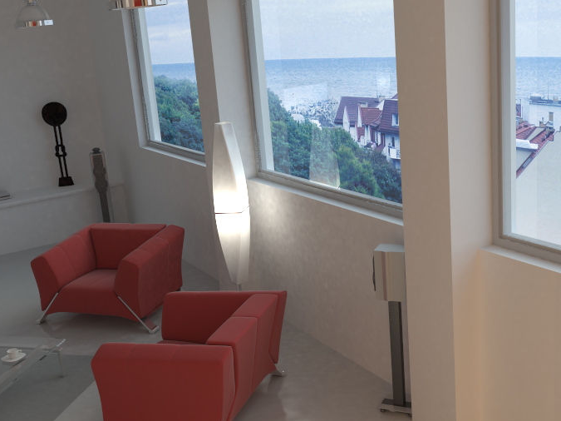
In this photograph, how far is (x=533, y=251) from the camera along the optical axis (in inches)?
157

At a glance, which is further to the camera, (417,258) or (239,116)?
(239,116)

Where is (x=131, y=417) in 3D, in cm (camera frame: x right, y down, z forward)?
(-93, 130, 458)

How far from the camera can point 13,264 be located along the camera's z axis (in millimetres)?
8716

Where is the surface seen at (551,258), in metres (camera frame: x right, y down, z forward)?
(1.40, 0.25, 3.89)

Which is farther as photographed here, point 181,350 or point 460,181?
point 181,350

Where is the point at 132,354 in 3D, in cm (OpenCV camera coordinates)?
(-90, 88, 444)

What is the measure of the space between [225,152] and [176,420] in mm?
2283

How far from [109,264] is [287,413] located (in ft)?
9.41

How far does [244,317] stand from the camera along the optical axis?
15.4ft

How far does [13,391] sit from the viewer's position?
18.1ft

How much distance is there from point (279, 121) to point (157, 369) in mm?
2533

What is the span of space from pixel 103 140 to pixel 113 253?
11.7 ft

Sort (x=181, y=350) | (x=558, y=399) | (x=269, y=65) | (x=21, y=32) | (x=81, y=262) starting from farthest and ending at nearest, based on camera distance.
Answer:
(x=21, y=32) > (x=81, y=262) > (x=269, y=65) > (x=181, y=350) > (x=558, y=399)

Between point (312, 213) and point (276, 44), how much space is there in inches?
54.9

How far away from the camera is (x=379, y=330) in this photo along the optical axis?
5.22 meters

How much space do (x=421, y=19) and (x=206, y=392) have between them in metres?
2.41

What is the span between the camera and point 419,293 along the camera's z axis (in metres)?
4.41

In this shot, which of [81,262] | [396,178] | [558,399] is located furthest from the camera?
[81,262]

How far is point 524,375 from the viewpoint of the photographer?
4.09 m

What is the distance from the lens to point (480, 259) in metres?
4.20

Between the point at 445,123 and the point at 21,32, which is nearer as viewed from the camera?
the point at 445,123

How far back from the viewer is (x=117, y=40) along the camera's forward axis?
8848 mm
